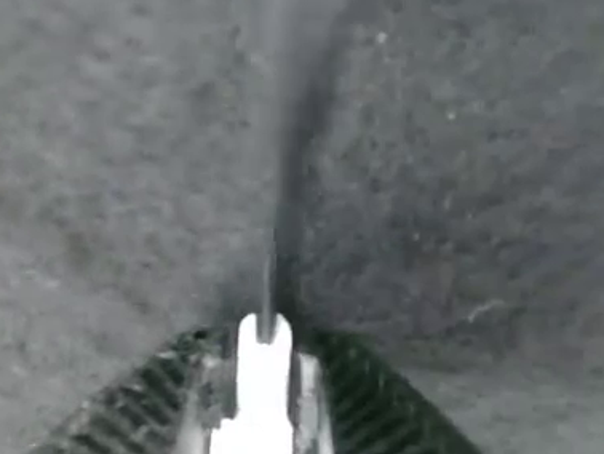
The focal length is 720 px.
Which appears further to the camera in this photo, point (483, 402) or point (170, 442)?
point (483, 402)

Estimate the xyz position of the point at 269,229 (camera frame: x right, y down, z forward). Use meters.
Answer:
(-0.005, 0.000, 0.102)

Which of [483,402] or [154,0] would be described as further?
[483,402]

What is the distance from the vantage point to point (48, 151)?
9.7 cm

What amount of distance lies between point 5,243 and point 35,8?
0.041 metres

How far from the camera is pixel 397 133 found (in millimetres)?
88

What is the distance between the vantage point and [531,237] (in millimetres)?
96

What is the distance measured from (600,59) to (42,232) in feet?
0.257

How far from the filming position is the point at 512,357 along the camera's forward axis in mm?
113

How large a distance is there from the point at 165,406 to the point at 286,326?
0.074 ft

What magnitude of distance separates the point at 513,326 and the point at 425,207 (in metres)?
0.027

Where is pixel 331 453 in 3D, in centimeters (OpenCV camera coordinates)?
(0.4, 3.1, 9.8)

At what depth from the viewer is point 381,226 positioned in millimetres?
98

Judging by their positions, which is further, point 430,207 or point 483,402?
point 483,402

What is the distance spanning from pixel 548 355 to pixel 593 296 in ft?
0.046

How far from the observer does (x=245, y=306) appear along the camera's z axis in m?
0.112

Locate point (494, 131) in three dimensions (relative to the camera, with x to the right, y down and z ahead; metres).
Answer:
(0.023, -0.011, 0.086)

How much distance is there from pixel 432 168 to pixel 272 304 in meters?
0.035

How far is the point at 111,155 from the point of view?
0.315 feet

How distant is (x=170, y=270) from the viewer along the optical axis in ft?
0.360

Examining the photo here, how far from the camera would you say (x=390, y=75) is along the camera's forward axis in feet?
0.273
